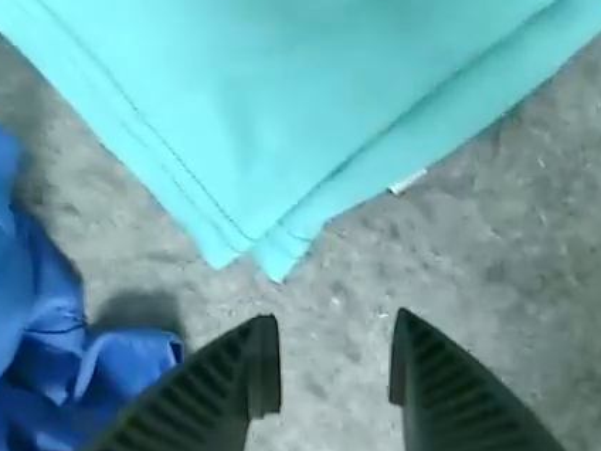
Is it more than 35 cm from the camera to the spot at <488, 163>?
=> No.
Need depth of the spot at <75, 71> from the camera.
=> 21.0 cm.
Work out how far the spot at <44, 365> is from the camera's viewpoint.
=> 23.6 cm.
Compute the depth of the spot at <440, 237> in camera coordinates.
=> 22.2 cm.
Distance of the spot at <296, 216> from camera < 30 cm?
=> Yes.
